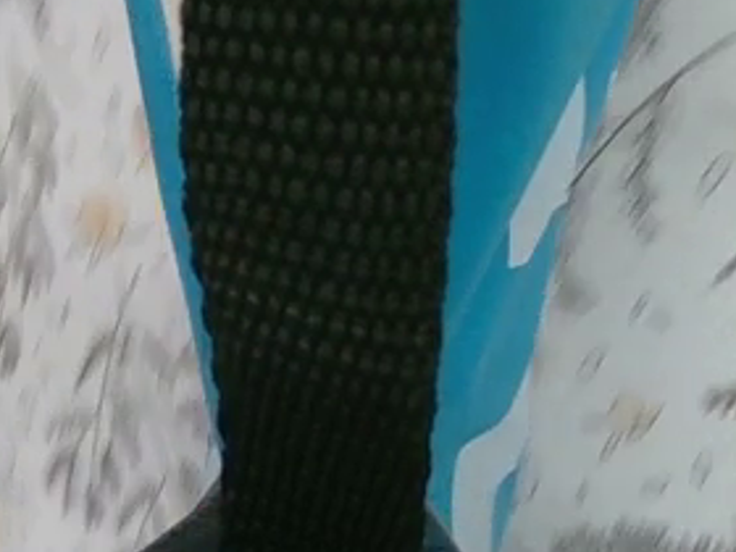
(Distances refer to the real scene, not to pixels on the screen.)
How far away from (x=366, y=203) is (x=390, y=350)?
1.1 centimetres

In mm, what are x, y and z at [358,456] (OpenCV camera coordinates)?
(-1, 14, 84)

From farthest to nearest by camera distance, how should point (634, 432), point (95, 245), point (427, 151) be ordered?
1. point (95, 245)
2. point (634, 432)
3. point (427, 151)

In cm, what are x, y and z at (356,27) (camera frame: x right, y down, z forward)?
(-0.1, -1.7, 7.8)

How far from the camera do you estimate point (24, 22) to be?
330 millimetres

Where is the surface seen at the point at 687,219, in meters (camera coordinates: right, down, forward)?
(0.070, -0.012, 0.251)

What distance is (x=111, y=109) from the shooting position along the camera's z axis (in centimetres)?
32.2

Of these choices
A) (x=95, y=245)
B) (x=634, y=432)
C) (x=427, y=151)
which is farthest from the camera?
(x=95, y=245)

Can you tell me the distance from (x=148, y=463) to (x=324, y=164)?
28.0 cm

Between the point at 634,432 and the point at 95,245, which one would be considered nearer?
the point at 634,432

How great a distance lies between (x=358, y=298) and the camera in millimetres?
81

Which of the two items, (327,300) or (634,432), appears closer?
(327,300)

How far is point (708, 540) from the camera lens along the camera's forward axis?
264 mm

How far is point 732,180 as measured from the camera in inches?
9.65

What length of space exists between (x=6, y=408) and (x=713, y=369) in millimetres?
229

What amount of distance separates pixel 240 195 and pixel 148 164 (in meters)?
0.246

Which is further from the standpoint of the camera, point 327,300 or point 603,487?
point 603,487

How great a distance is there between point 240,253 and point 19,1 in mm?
276

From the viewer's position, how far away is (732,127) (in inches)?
9.57

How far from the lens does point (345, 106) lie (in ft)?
0.257

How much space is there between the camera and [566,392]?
10.74 inches

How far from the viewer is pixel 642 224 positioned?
10.09 inches

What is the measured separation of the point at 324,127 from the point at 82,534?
1.035 feet
